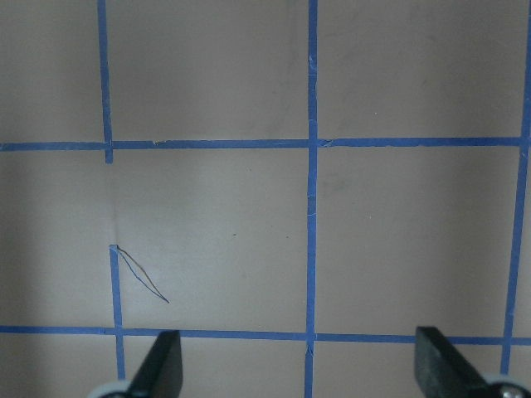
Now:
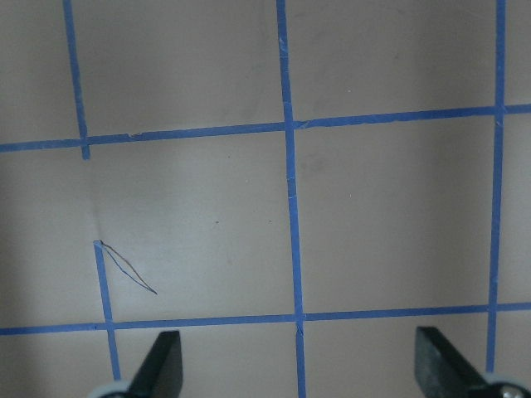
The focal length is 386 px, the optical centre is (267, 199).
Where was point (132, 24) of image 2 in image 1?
[165, 34]
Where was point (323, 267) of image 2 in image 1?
[337, 287]
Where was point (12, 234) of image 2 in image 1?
[29, 232]
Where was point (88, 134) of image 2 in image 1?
[112, 139]
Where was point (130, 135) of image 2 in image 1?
[154, 142]
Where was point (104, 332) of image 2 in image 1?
[113, 337]
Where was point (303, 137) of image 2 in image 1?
[326, 155]
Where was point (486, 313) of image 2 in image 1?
[500, 346]
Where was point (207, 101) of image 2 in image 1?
[234, 114]
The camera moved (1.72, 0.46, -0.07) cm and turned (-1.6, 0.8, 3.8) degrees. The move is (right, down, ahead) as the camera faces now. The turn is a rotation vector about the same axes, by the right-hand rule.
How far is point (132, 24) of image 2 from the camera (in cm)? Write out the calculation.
Same point in image 1: (165, 34)
Lens distortion: small
With the camera's turn undone = (165, 34) rotated by (1.6, -0.8, -3.8) degrees = (147, 28)
Shift in x = 147 - 132 = 15 px
Pixels from centre = 147 - 267 = -120 px
Depth = (focal length * move right - pixels from centre * move ahead) / shift = (386 * 1.72 - (-120) * (-0.07)) / 15 = (663.92 - 8.4) / 15 = 655.52 / 15 = 43.7 cm
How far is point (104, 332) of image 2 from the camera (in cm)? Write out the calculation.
Same point in image 1: (113, 337)
Lens distortion: small
With the camera's turn undone = (113, 337) rotated by (1.6, -0.8, -3.8) degrees = (117, 336)
Shift in x = 117 - 104 = 13 px
Pixels from centre = 117 - 267 = -150 px
Depth = (focal length * move right - pixels from centre * move ahead) / shift = (386 * 1.72 - (-150) * (-0.07)) / 13 = (663.92 - 10.5) / 13 = 653.42 / 13 = 50.3 cm
